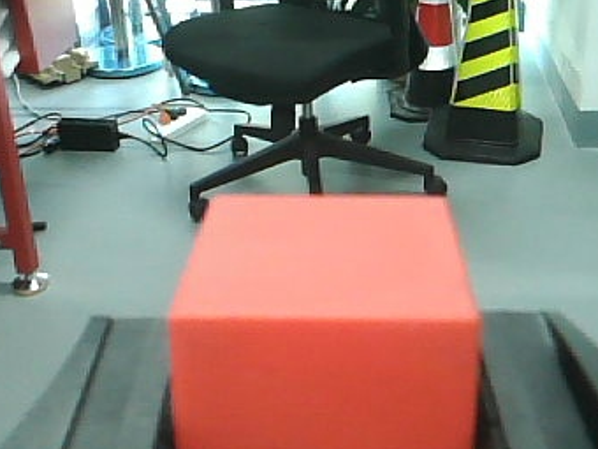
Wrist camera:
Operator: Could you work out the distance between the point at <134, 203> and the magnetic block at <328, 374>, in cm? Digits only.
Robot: 224.7
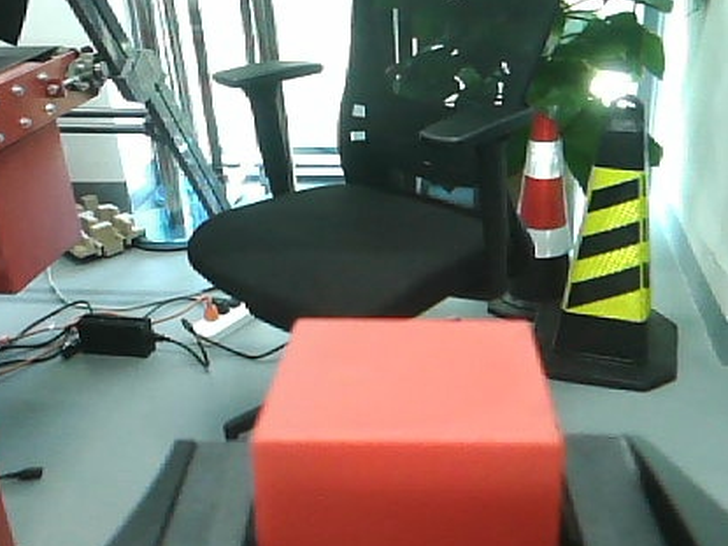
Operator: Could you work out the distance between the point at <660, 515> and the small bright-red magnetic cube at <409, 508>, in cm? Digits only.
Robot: 2.7
